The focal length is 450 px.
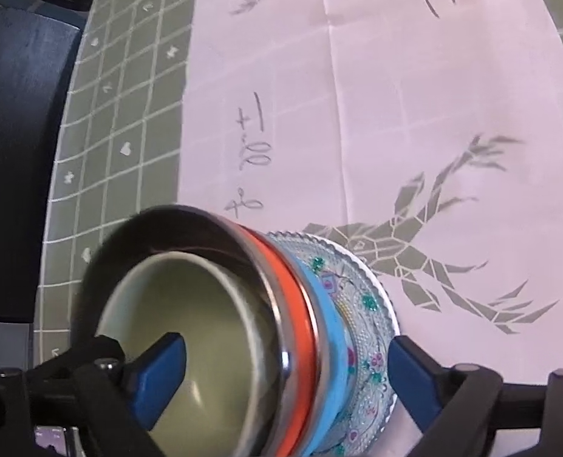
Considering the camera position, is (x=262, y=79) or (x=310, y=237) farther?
(x=262, y=79)

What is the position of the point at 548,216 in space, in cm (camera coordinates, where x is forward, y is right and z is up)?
(21.0, 14.0, 0.7)

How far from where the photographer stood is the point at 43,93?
53.3 cm

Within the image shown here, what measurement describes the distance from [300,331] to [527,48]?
0.22m

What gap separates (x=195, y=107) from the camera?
0.38 meters

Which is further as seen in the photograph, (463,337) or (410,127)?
(410,127)

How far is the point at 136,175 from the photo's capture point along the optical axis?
39.8cm

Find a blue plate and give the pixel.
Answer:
[326,312]

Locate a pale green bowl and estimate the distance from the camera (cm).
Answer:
(198, 312), 18.0 cm

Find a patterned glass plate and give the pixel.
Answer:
[370, 306]

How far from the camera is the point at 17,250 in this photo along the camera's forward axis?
460 millimetres

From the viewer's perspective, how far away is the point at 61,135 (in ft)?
1.63

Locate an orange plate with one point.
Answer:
(295,306)

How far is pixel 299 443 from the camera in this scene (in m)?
0.15

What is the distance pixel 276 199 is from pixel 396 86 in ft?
0.36

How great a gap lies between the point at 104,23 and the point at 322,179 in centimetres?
42.4

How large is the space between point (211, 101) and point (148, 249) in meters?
0.21

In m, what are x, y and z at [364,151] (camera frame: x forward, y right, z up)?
(0.280, 0.052, 0.048)

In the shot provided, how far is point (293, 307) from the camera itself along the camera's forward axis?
156mm

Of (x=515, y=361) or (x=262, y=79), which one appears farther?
(x=262, y=79)

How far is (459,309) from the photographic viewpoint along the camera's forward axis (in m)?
0.23
